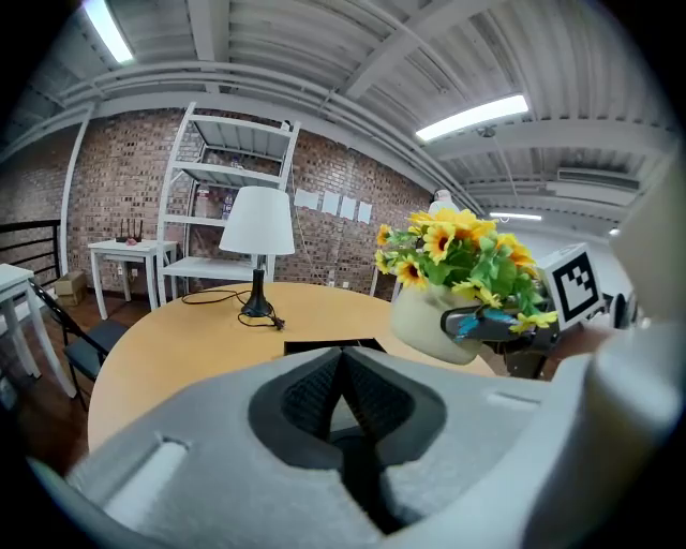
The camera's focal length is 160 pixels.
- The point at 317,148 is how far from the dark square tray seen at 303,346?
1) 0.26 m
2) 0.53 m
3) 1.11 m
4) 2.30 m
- 4
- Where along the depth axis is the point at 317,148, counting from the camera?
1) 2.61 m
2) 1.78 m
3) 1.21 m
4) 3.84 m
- 2
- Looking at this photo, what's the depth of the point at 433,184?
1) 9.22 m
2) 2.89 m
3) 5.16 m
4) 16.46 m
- 2
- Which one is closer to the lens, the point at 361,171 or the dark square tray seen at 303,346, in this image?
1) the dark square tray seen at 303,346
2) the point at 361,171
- 1
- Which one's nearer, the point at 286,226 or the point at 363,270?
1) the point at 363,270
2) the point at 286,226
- 2
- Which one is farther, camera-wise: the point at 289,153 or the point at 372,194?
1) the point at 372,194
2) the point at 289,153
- 1
